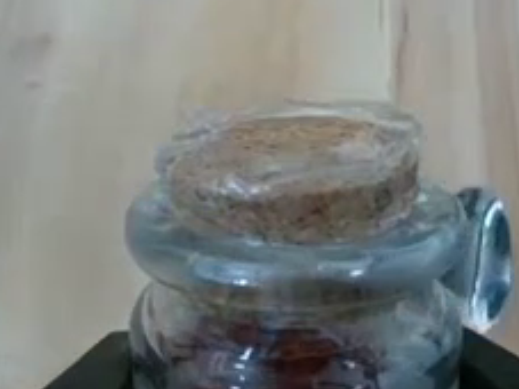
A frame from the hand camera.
The camera is separated from the cork stopper at pixel (291, 175) by three inches.
From the image, the width of the cork stopper at pixel (291, 175) is estimated at one inch.
